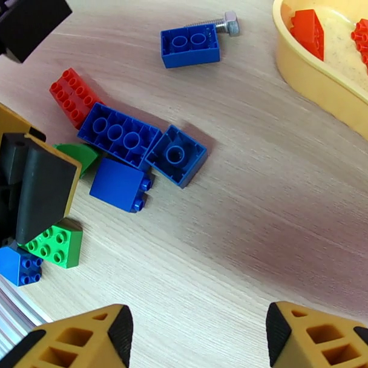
At what distance from the camera does the spot at (347, 158) appear (cm)? 17.5 cm
Pick the farther one: the yellow plastic tray at (332, 103) or the spot at (125, 296). the spot at (125, 296)
Less than 7 cm between the lens and the spot at (346, 71)? no
what is distance of the spot at (259, 330) to the camera
[cm] 16.7 cm
How far does the spot at (322, 206) lie from the point of view of this shot (cm)? 17.4 cm
How far is the spot at (125, 296) away from the spot at (339, 206) (cm)? 18.5 cm
